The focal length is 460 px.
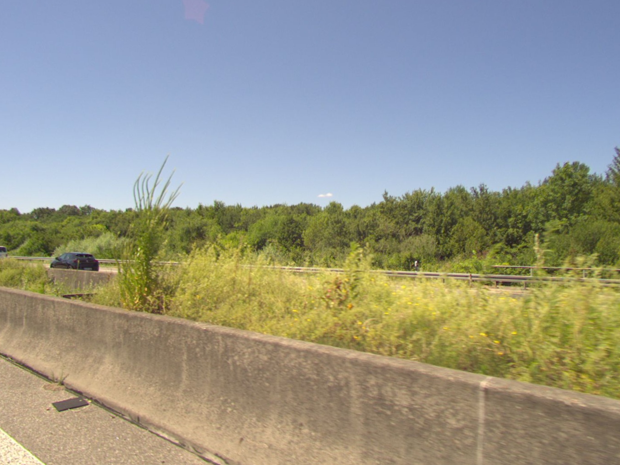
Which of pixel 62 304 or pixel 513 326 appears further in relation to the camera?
pixel 62 304

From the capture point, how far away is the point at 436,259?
28220 mm

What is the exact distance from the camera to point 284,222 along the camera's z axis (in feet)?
205

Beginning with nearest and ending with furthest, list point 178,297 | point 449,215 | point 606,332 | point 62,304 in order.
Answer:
point 606,332, point 178,297, point 62,304, point 449,215

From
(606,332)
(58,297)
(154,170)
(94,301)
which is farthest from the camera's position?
(58,297)

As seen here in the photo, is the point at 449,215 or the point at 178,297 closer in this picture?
the point at 178,297

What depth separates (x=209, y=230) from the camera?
67251mm

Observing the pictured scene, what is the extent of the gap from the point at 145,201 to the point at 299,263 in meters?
30.6

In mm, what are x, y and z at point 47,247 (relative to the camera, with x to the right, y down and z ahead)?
(-39558, 2189, 67213)

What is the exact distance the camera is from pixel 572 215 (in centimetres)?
3662

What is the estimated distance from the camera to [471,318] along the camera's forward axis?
3.13 meters

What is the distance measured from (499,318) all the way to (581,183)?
137ft

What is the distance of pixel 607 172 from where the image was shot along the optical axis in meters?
34.8

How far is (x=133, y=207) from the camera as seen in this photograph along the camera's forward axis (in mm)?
4525

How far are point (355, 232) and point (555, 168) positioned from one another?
19910mm

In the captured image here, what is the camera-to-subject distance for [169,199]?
459 cm

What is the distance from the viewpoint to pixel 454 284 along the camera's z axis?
4.49m

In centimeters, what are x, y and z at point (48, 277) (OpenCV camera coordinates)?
(-807, 133, 1373)

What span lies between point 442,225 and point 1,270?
125 feet

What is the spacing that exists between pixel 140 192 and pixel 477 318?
322 cm

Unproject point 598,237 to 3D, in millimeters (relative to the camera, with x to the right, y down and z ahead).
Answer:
(14706, 243, 23777)

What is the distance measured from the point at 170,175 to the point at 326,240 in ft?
156
